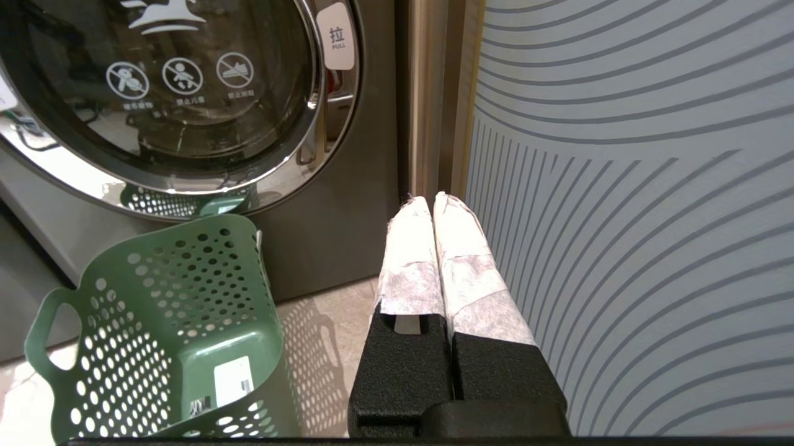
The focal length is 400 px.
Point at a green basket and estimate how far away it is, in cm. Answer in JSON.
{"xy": [180, 347], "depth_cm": 84.0}
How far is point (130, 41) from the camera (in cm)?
54.8
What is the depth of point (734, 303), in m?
0.187
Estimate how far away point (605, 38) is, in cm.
21.0
